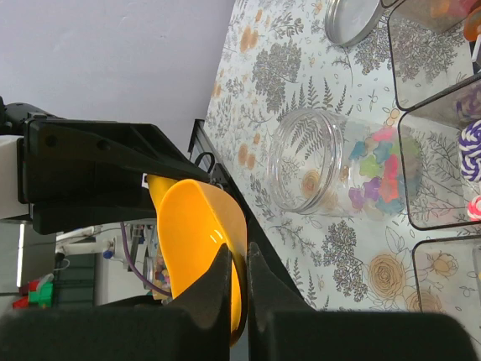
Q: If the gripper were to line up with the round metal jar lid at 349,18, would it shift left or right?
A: Right
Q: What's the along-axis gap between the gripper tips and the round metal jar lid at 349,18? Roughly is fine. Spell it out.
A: Thirty centimetres
